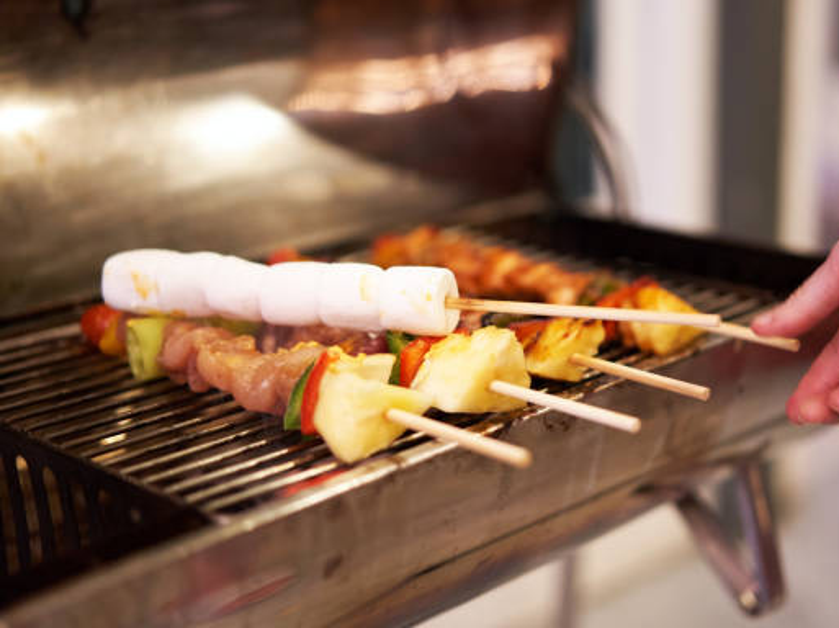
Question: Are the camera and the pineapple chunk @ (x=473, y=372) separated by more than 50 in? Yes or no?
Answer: no

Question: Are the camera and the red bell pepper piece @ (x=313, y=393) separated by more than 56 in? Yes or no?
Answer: no

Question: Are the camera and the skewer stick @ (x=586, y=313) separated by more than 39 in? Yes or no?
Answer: no

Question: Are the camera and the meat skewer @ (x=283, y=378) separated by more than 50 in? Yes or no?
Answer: no

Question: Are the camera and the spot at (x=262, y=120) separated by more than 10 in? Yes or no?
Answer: yes

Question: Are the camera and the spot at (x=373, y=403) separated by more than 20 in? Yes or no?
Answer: yes

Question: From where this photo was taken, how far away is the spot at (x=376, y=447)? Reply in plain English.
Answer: 24.3 in or so.

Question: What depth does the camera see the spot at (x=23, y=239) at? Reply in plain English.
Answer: It's 31.6 in away.

